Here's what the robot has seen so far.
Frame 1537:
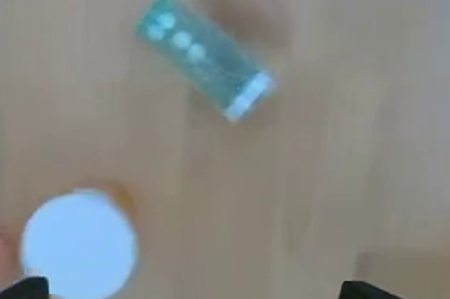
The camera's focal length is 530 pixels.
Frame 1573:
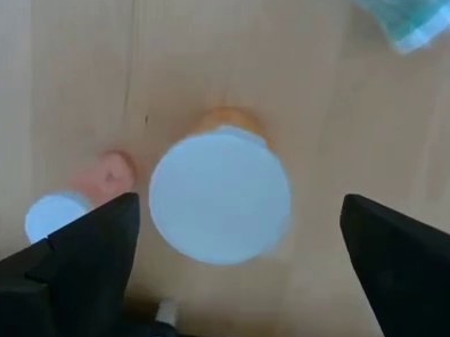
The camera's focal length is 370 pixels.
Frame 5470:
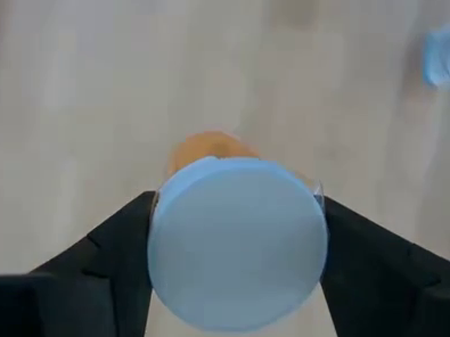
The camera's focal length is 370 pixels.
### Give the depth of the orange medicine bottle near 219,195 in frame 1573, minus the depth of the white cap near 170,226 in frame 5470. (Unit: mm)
35 mm

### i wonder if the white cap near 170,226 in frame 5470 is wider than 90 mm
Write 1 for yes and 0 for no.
0

